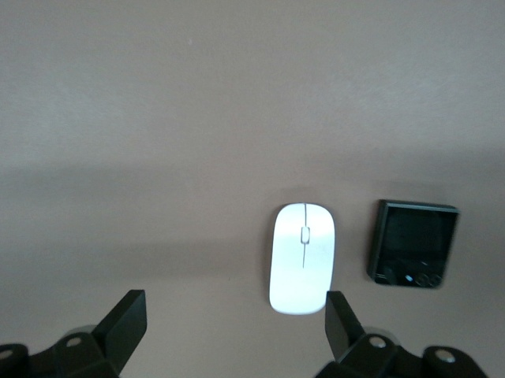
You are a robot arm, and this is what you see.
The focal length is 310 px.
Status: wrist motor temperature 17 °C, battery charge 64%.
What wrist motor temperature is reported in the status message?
17 °C
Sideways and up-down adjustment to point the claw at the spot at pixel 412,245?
Right by 16.1 cm, up by 0.0 cm
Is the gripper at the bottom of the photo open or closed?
It is open.
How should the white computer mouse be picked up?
It should be held gently by its sides, without pressing on its buttons or scroll wheel.
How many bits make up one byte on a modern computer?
Eight bits.
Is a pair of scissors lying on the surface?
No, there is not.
